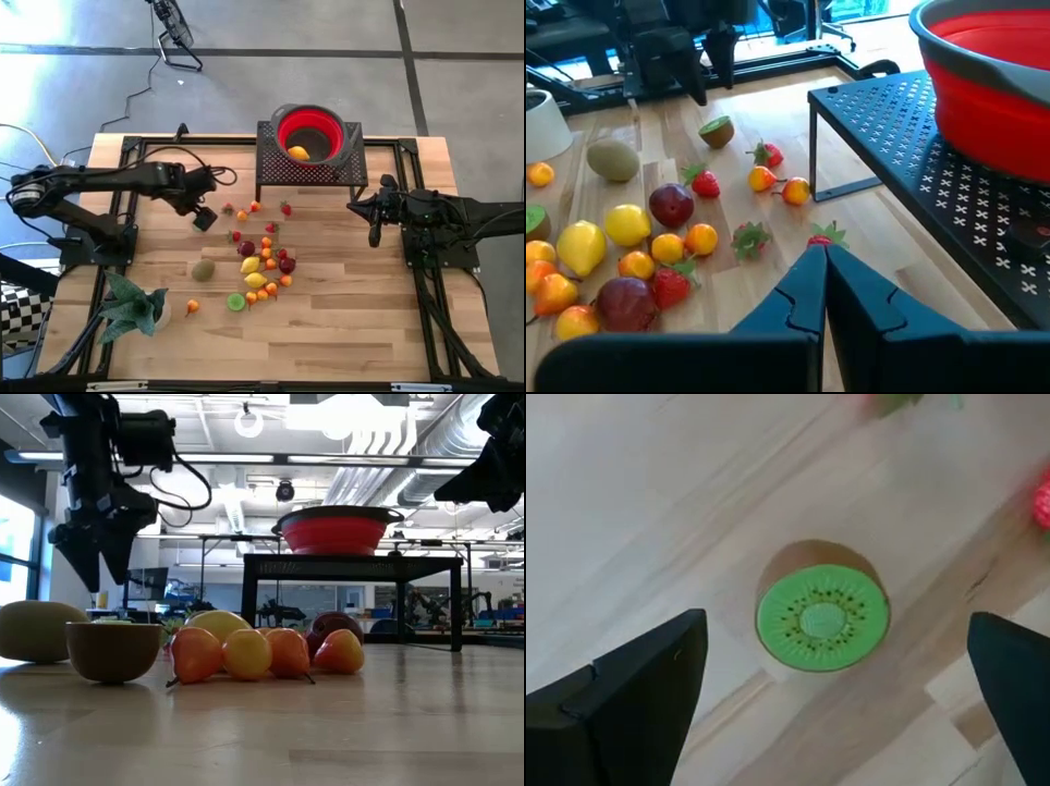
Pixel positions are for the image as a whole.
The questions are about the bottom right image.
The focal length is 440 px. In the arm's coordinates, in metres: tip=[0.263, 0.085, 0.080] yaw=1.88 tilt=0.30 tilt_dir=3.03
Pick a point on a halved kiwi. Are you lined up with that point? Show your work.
Halved kiwi: at (822, 619)
Going straight down, the gripper lands at: (812, 607)
Error right in the picture ~ 0.005 m
Error up in the picture ~ -0.005 m
Picture right, in the arm's axes = (cos(yaw), sin(yaw)) = (cos(1.88), sin(1.88)) = (-0.304, 0.953)
Picture up, in the arm's axes = (-sin(yaw), cos(yaw)) = (-0.953, -0.304)
Move = error right * picture right + error up * picture up = 0.005 * (-0.304, 0.953) + (-0.005) * (-0.953, -0.304) = (0.003, 0.006) m
New position = tip + move = (0.263, 0.085) + (0.003, 0.006) = (0.266, 0.091) m
Length of the move = sqrt(0.003**2 + 0.006**2) = 0.007 m
Lined up (within 0.02 m)? 0.007 < 0.02, so yes
